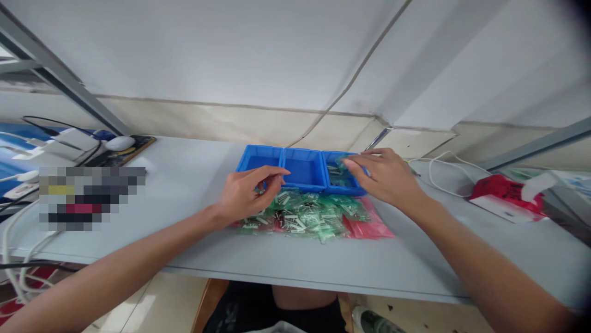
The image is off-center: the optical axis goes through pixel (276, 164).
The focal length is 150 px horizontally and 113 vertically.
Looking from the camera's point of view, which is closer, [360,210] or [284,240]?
[284,240]

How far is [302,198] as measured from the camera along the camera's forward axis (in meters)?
0.290

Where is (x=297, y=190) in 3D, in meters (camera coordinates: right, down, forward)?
(0.045, 0.073, 0.313)

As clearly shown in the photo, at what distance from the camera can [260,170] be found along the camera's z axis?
0.651 ft

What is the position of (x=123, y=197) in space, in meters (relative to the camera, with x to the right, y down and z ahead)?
(-0.377, 0.105, 0.361)

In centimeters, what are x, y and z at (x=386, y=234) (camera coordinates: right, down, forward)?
(20.0, 16.7, 26.5)

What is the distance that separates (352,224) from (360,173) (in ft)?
0.413

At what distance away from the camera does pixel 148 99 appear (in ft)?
1.462

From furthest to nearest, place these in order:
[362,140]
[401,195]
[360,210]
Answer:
[362,140] > [360,210] > [401,195]

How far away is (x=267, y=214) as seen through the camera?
0.269 meters

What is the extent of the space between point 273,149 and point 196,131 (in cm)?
32.0

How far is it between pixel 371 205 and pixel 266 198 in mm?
259

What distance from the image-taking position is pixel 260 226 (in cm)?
25.8

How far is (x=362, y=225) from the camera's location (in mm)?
266

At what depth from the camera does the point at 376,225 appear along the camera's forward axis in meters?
0.273

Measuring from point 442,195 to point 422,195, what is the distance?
26.8cm

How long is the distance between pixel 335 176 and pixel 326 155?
3.24 inches

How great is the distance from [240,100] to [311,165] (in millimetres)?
326

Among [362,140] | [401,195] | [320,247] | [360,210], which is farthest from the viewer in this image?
[362,140]

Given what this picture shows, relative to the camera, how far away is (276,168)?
211 mm

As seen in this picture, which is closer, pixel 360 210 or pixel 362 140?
pixel 360 210

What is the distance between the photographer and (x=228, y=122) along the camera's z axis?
0.476 metres
